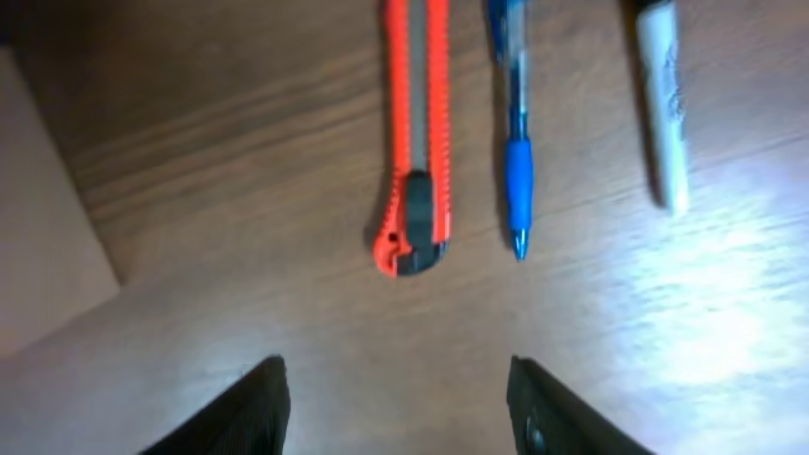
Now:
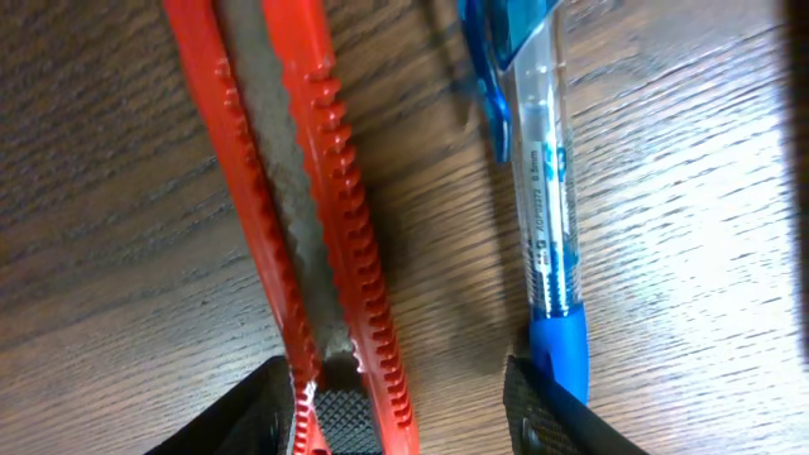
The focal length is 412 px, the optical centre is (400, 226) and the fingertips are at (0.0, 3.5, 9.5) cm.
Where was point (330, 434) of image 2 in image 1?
[410, 206]
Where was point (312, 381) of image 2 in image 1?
[404, 176]
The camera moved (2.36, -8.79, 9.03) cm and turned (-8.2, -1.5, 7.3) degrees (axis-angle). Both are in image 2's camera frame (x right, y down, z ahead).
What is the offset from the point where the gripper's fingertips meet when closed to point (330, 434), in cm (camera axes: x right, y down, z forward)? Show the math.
In image 1: (410, 206)
Lens distortion: small
Corrected for the turn = (410, 206) rotated by (8.2, 1.5, -7.3) degrees = (415, 144)
Shift in y = 144 − 434 = -290 px
Pixels from centre = 144 − 226 = -82 px
Depth = (focal length × move down − pixels from centre × move ahead) ÷ shift = (412 × (-8.79) − (-82) × 9.03) ÷ (-290) = (-3621.48 − (-740.46)) ÷ (-290) = -2881.02 ÷ (-290) = 9.9 cm
Right of the camera = (x − centre x) × depth ÷ focal length = (330 − 400) × 9.9 ÷ 412 = -1.7 cm
Down from the camera = (y − centre y) × depth ÷ focal length = (434 − 226) × 9.9 ÷ 412 = 5.0 cm
From the fingertips = (right, down, depth) − fingertips = (-1.7, 5.0, 9.9) − (0.0, 3.5, 9.5) = (-1.7, 1.5, 0.4) cm
If I closed now, would that point be between the fingertips? maybe
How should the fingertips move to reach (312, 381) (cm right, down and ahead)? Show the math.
In image 1: (404, 176)
Lens distortion: small
Corrected for the turn = (404, 176) rotated by (8.2, 1.5, -7.3) degrees = (405, 114)
Shift in y = 114 − 381 = -267 px
Pixels from centre = 114 − 226 = -112 px
Depth = (focal length × move down − pixels from centre × move ahead) ÷ shift = (412 × (-8.79) − (-112) × 9.03) ÷ (-267) = (-3621.48 − (-1011.36)) ÷ (-267) = -2610.12 ÷ (-267) = 9.8 cm
Right of the camera = (x − centre x) × depth ÷ focal length = (312 − 400) × 9.8 ÷ 412 = -2.1 cm
Down from the camera = (y − centre y) × depth ÷ focal length = (381 − 226) × 9.8 ÷ 412 = 3.7 cm
From the fingertips = (right, down, depth) − fingertips = (-2.1, 3.7, 9.8) − (0.0, 3.5, 9.5) = (-2.1, 0.2, 0.3) cm
If I closed now, would that point be between the fingertips? maybe
